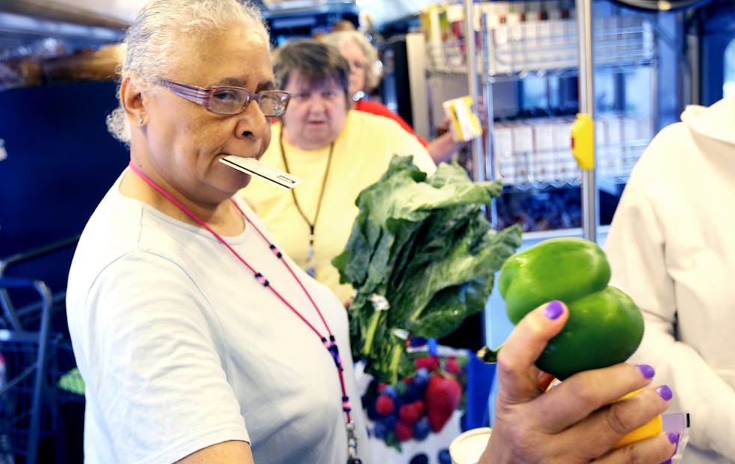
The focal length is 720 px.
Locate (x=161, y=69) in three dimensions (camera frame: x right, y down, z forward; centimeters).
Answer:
(-36, -28, 125)

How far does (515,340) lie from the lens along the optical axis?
0.71 m

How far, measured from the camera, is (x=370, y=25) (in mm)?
6757

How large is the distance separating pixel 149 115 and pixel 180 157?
10 centimetres

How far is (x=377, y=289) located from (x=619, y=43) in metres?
2.41

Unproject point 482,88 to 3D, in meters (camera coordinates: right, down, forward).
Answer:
(0.47, -0.59, 2.99)

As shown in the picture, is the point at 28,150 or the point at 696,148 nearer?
the point at 696,148

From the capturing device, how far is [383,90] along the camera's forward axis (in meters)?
6.99

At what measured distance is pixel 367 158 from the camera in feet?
9.40

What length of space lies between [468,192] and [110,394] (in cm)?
99

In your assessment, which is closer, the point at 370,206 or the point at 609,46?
the point at 370,206

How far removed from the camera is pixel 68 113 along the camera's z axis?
414cm

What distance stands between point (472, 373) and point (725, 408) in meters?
1.11

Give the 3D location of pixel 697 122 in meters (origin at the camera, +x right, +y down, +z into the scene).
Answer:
(0.77, -0.26, 1.70)

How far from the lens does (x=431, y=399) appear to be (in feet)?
8.19

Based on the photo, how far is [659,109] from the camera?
401 centimetres

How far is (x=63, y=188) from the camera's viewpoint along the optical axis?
4132mm

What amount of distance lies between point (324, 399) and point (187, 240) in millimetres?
393

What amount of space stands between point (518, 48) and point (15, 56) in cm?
274

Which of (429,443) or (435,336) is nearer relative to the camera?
(435,336)

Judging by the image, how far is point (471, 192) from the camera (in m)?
1.74

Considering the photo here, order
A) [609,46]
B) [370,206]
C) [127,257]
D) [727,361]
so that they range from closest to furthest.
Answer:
[127,257] < [727,361] < [370,206] < [609,46]

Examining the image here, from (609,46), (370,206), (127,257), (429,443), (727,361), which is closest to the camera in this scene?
(127,257)
